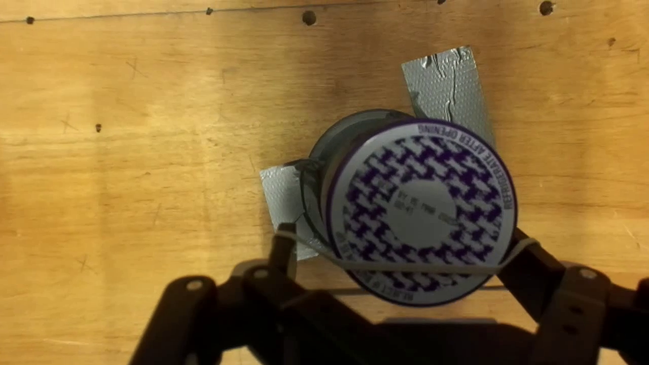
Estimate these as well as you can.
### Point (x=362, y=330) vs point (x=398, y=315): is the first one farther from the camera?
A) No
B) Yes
A)

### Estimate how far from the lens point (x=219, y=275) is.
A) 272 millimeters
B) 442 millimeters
A)

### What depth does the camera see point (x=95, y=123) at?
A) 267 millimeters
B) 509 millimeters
A)

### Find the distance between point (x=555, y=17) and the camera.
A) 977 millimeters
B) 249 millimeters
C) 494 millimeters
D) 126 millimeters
B)

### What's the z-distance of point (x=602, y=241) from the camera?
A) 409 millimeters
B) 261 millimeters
B)

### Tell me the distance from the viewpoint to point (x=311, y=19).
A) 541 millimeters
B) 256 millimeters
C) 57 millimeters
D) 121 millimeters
B)

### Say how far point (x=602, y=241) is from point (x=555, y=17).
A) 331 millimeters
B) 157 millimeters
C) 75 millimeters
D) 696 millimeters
B)

